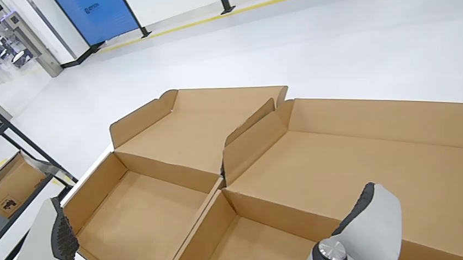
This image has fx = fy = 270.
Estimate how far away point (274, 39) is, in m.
2.192
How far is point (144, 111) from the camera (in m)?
0.658
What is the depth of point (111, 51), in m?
3.944
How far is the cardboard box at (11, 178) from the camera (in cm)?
138.4
